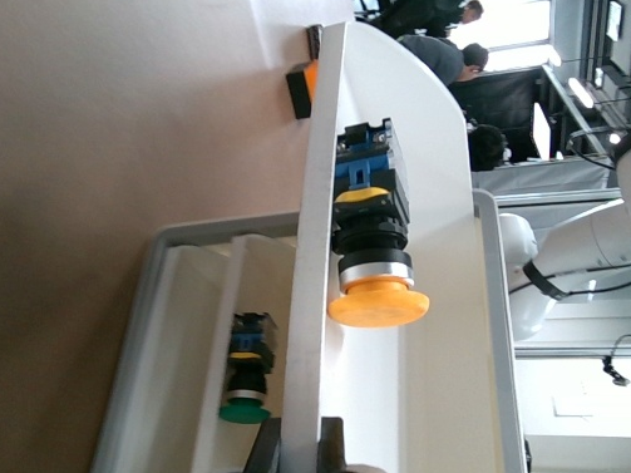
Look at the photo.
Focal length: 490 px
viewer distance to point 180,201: 479 millimetres
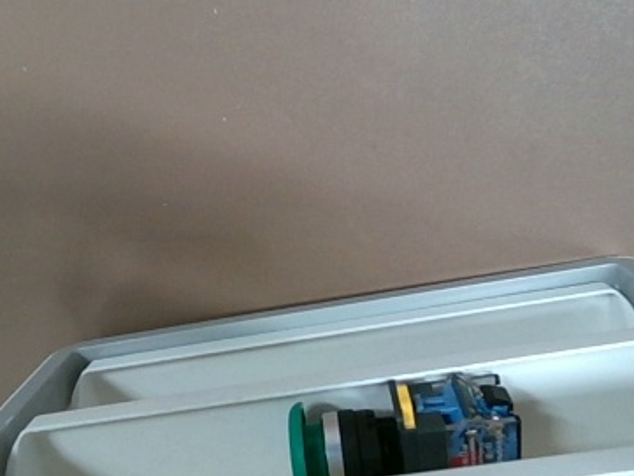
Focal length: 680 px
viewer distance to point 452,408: 222 millimetres
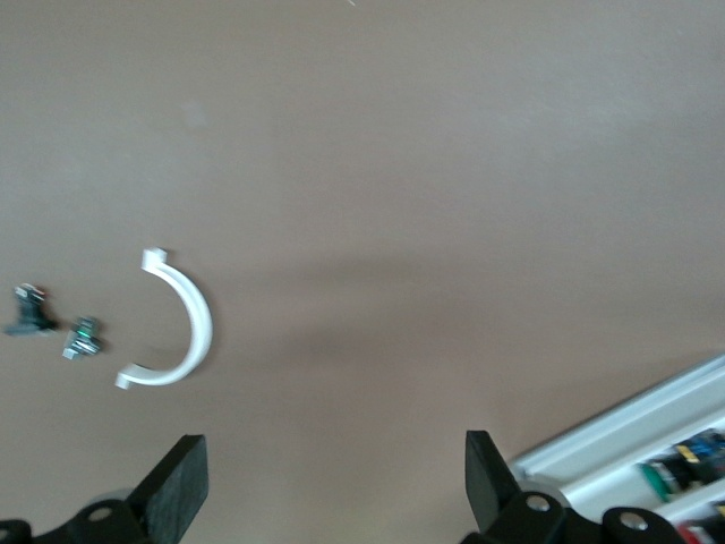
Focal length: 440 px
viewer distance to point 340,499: 583 millimetres
